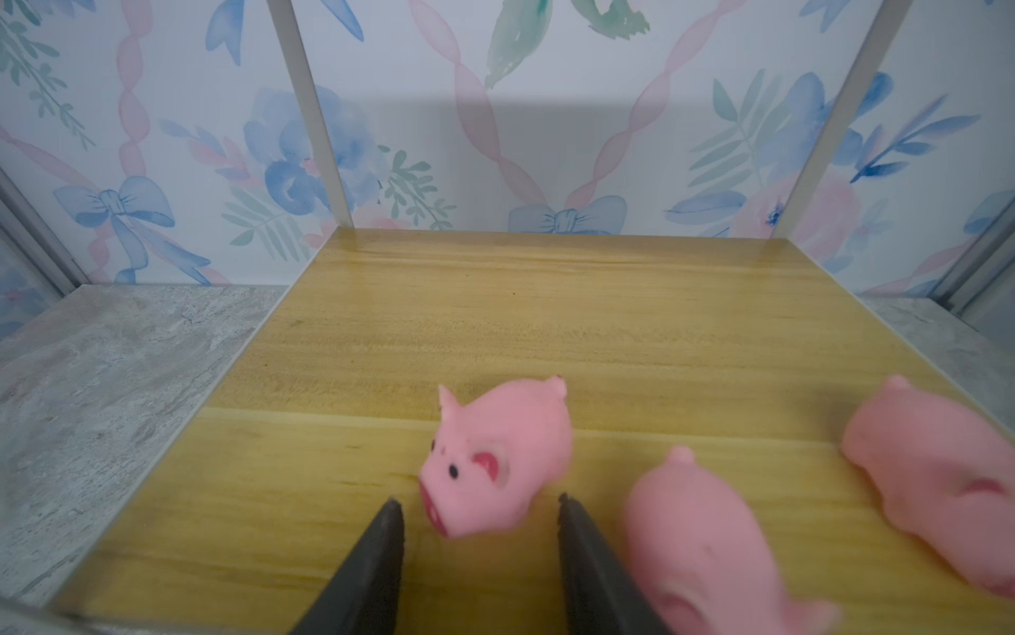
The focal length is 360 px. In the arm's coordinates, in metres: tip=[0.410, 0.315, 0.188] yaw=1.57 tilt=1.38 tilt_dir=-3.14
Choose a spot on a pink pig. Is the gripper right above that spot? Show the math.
Pink pig: pixel (497, 456)
Spot straight below the gripper: (476, 520)
Gap right in the image: about 0.006 m
Gap up in the image: about 0.008 m
Image right, in the arm's axes = (cos(yaw), sin(yaw)) = (cos(1.57), sin(1.57)) = (0.001, 1.000)
Image up, in the arm's axes = (-sin(yaw), cos(yaw)) = (-1.000, 0.001)
Move = gap right * image right + gap up * image up = 0.006 * (0.001, 1.000) + 0.008 * (-1.000, 0.001) = (-0.008, 0.006) m
Target = tip + move = (0.410, 0.315) + (-0.008, 0.006) = (0.402, 0.321) m
Length of the move = sqrt((-0.008)^2 + 0.006^2) = 0.010 m
Lined up (within 0.02 m)? 0.010 < 0.02, so yes
